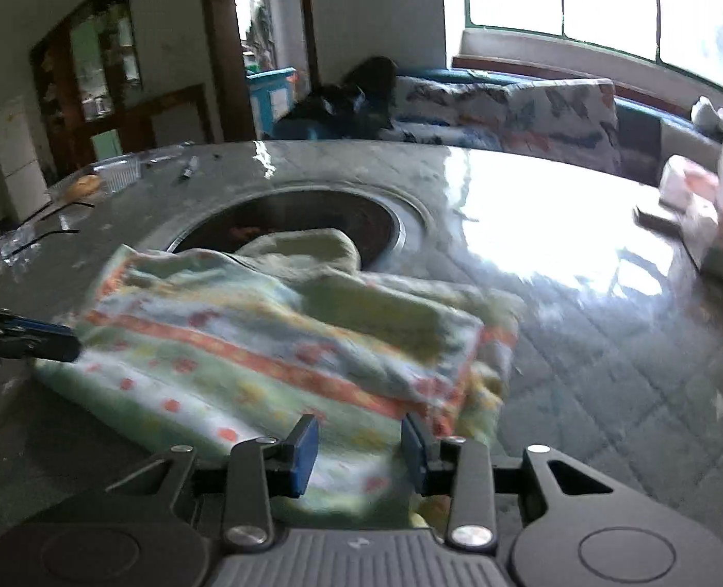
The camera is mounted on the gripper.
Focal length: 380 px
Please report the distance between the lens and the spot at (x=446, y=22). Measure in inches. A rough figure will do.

About 66 in.

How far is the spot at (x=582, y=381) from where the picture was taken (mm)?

The depth is 189 mm.

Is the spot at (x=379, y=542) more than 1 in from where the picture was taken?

yes

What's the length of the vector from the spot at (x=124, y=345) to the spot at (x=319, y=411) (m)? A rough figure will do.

Around 0.14 m.

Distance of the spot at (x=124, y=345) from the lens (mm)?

The spot at (x=124, y=345) sits about 209 mm away.

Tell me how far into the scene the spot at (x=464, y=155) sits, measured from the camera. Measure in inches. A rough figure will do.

It's roughly 21 in from the lens.

